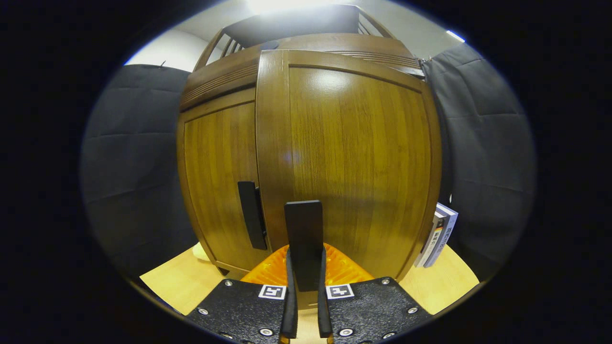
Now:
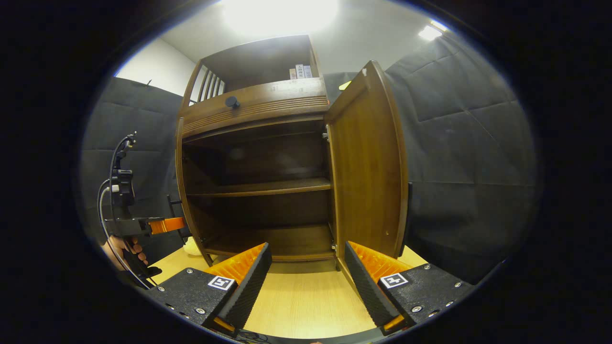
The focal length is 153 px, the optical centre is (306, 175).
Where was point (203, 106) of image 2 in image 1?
[223, 62]
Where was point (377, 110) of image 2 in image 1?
moved
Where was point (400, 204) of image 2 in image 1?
moved
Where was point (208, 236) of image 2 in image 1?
hidden
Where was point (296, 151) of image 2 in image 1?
hidden
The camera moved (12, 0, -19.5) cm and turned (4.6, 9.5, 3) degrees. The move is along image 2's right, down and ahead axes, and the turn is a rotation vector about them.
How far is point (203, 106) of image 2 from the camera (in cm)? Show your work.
In image 1: (223, 62)
Lens distortion: too large to triangulate
Estimated depth ≈ 41.6 cm
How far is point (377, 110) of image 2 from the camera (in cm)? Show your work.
In image 1: it moved, so can't triangulate
Estimated depth ≈ 16.7 cm
